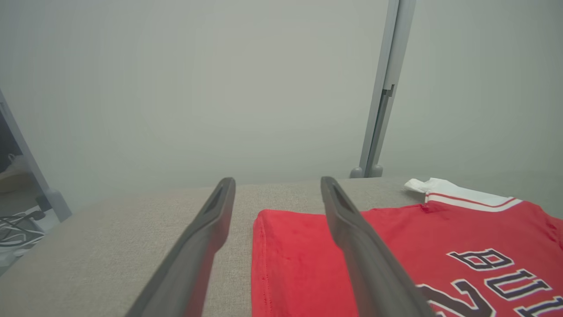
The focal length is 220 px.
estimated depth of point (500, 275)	217 mm
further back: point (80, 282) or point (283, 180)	point (283, 180)
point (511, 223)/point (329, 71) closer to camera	point (511, 223)
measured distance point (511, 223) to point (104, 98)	847 mm
